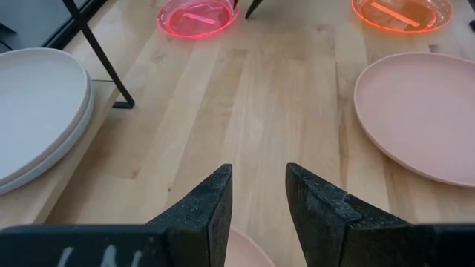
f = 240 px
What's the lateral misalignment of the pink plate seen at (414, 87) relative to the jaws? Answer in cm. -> Right 22.3cm
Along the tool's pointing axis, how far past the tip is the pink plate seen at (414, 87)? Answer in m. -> 0.225m
